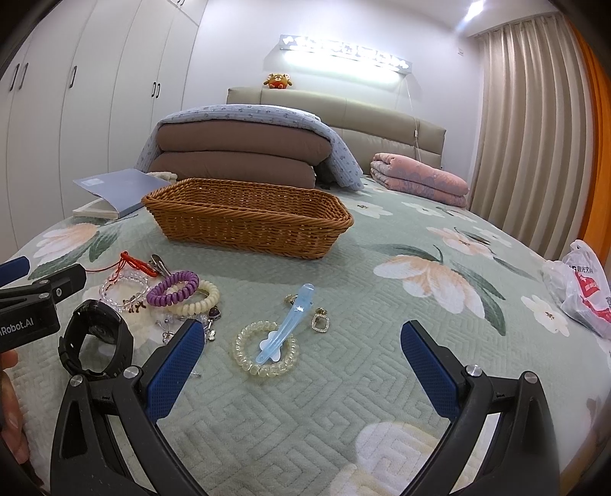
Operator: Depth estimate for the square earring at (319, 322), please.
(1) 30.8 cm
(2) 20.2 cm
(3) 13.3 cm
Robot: 2
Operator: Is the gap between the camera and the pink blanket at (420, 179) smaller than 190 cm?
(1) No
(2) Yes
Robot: 2
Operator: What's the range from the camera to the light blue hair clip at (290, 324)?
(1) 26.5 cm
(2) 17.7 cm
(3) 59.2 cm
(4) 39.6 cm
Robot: 2
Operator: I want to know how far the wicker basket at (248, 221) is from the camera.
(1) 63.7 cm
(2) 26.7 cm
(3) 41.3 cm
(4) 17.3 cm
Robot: 2
